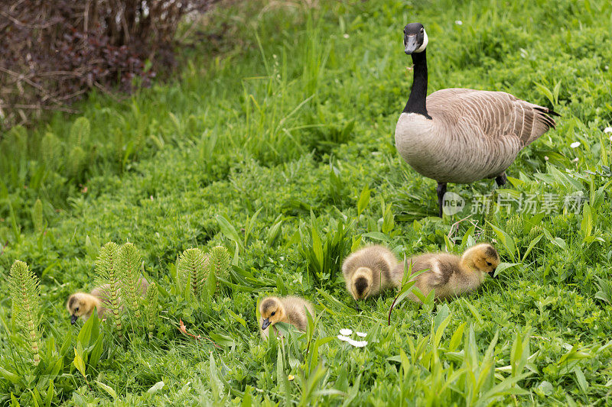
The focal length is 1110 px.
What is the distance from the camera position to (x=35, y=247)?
11.2 m

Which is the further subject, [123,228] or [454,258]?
[123,228]

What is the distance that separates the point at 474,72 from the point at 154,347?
7571mm

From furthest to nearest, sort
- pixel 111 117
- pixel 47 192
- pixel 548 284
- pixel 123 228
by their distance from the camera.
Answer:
pixel 111 117
pixel 47 192
pixel 123 228
pixel 548 284

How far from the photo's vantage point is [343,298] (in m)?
8.21

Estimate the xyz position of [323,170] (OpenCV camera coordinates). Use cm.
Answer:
(19, -36, 1202)

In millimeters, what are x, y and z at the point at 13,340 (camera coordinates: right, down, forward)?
(-2063, 965, 7832)

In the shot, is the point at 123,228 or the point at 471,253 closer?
the point at 471,253

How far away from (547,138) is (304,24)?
1042 centimetres

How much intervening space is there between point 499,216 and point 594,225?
1.20 m

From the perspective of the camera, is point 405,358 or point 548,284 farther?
point 548,284

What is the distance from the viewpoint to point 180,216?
35.9 feet

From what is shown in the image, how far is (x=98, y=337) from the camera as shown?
7633mm

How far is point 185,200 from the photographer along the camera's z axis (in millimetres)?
11586

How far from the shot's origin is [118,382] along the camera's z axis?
7.20 metres

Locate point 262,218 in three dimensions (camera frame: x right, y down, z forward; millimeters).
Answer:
(-413, 146, 10625)

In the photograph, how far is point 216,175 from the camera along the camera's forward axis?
12711mm

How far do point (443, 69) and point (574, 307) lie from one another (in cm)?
857

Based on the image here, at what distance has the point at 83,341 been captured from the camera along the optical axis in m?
7.55

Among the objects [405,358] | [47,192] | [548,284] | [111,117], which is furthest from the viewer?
[111,117]

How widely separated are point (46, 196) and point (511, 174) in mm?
6103

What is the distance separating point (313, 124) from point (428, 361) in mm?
8260

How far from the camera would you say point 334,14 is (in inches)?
818
